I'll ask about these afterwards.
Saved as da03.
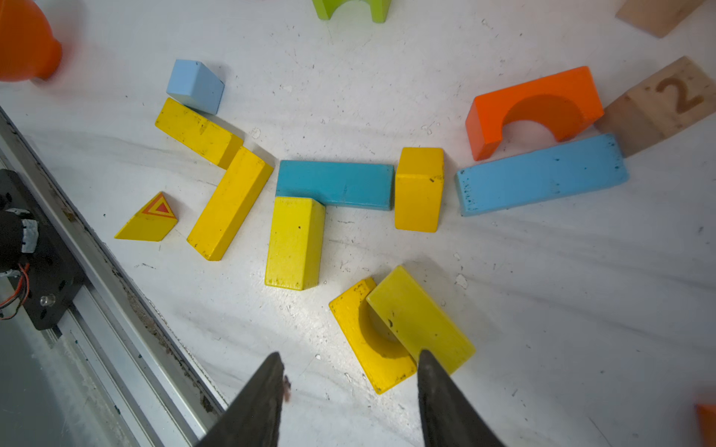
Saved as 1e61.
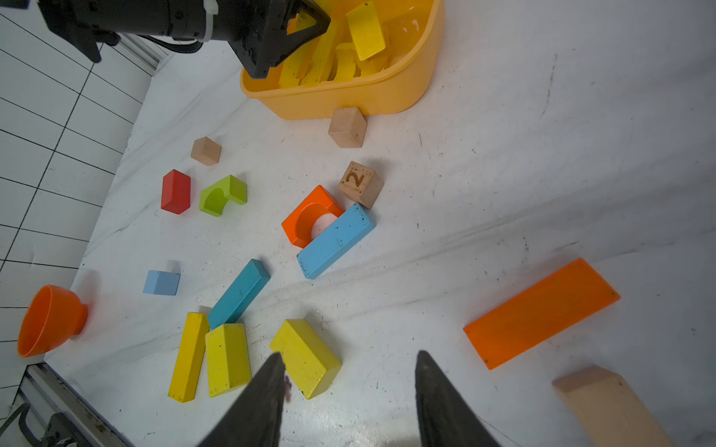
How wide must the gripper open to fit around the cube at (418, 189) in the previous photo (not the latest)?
around 3.0 centimetres
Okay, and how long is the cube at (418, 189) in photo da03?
around 5.6 centimetres
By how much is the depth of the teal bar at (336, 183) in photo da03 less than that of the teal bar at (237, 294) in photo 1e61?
10.8 centimetres
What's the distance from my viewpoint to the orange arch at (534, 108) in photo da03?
around 15.5 centimetres
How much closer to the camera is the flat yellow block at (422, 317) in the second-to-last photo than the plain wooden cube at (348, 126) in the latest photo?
12.2 centimetres
